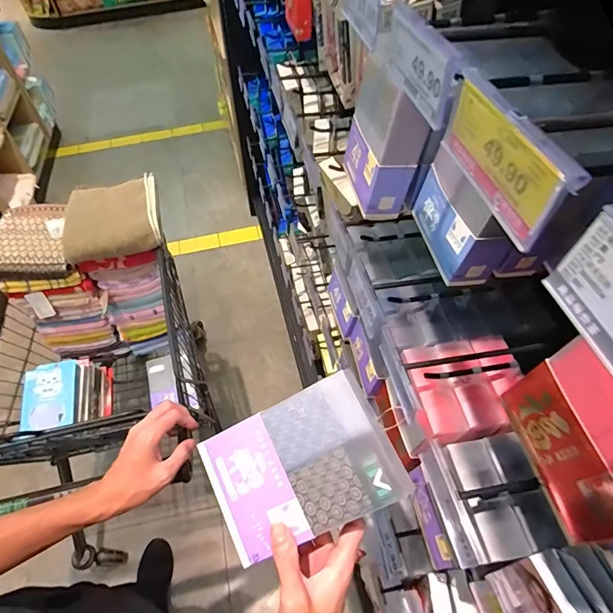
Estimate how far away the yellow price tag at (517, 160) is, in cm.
21.5
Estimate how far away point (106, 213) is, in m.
0.904
